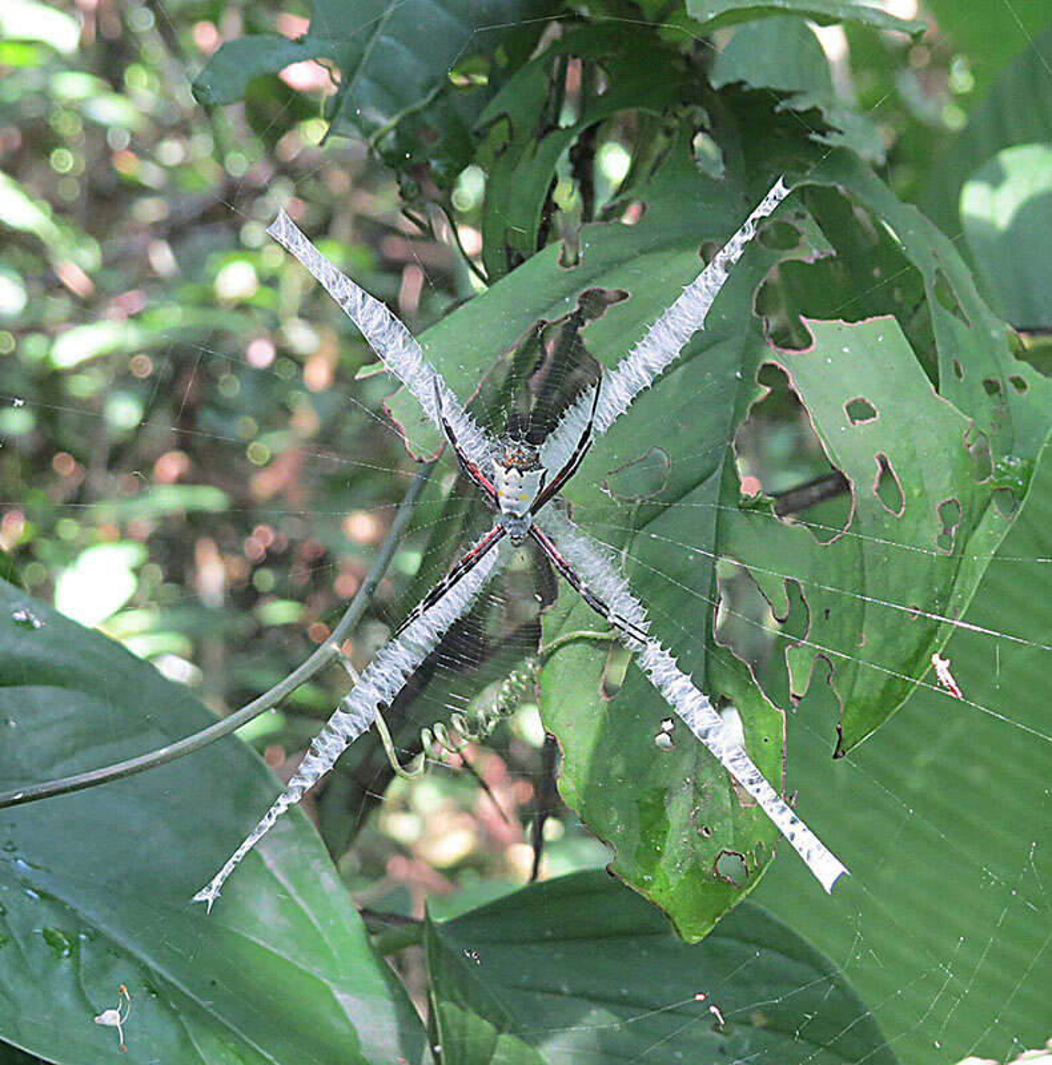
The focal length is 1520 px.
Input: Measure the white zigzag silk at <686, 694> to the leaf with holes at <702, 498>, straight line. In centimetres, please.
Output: about 2.9 cm
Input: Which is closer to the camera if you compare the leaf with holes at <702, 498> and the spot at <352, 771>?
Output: the leaf with holes at <702, 498>
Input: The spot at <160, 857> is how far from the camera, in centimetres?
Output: about 24.3 cm
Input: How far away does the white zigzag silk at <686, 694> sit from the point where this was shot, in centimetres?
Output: about 22.5 cm
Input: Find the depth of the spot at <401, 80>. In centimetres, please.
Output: about 25.4 cm
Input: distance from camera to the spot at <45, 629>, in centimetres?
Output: about 25.0 cm
